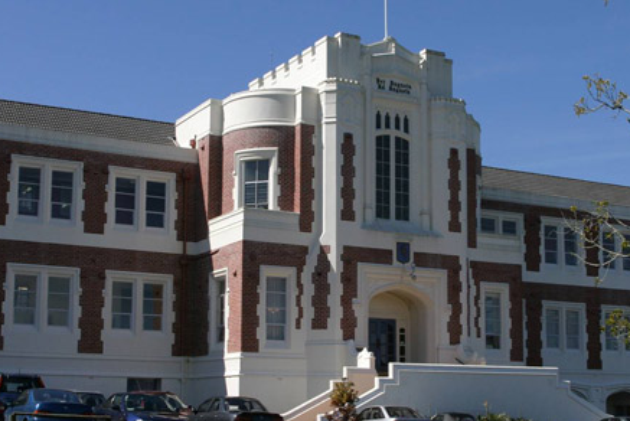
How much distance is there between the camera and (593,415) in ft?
120

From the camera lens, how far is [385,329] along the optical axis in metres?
38.5

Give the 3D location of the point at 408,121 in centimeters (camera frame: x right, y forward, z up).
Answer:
(338, 3920, 320)

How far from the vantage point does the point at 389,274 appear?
3727cm

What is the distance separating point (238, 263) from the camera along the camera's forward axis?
35.3m

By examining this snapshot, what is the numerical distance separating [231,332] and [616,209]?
22.0 meters

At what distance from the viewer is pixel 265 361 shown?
34.7 meters

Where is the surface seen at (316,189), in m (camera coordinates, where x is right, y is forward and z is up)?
(0.05, 37.08, 0.71)

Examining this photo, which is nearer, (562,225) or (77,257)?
(77,257)

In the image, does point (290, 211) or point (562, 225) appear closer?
point (290, 211)

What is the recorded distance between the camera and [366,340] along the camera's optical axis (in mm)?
36278

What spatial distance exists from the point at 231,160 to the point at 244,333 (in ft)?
22.0

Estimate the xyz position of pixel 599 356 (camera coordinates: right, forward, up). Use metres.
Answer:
(12.37, 47.05, -6.37)

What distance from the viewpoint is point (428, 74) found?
39.9 meters

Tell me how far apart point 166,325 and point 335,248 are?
262 inches

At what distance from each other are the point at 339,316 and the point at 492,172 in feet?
59.9

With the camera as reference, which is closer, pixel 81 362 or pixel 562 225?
pixel 81 362

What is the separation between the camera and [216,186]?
127 feet

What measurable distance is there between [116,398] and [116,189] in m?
10.8

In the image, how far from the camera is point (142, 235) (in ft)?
126

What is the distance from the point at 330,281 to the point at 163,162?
25.9 ft
